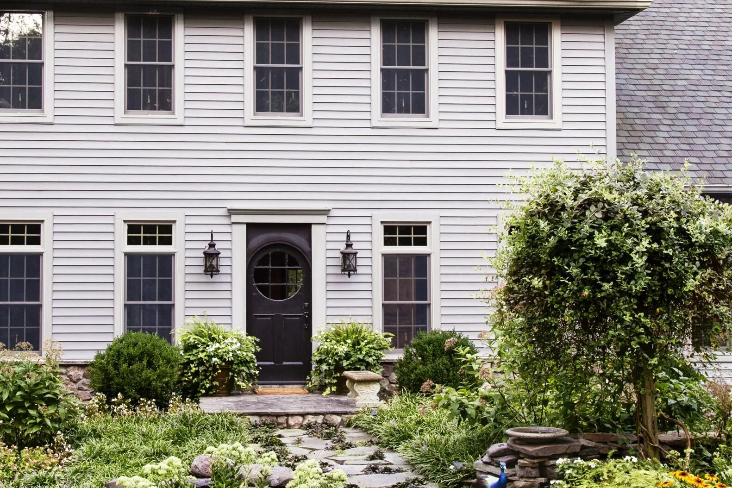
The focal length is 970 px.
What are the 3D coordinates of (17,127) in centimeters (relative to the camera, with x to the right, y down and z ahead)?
(-442, -149, 1233)

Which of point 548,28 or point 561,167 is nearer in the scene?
point 561,167

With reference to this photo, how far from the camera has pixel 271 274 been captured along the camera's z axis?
12915mm

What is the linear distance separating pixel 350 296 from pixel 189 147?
2.87 meters

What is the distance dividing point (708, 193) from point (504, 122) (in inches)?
118

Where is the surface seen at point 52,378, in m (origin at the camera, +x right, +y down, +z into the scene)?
(-3.02, 1.29, 9.46)

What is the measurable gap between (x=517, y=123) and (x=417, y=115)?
137 centimetres

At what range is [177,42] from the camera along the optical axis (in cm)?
1268

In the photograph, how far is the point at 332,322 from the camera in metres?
12.9

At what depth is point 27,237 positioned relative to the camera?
40.7 ft

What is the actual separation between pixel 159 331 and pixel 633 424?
21.6 ft

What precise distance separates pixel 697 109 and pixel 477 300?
467cm

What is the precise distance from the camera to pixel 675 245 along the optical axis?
7.15 meters

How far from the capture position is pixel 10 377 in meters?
9.35

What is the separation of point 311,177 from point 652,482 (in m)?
7.15

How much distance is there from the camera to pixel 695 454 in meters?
7.65

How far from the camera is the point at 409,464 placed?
882 centimetres

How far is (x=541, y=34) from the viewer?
525 inches

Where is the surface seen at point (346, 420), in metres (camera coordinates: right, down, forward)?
(-0.22, 1.99, 11.15)

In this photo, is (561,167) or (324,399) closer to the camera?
(561,167)
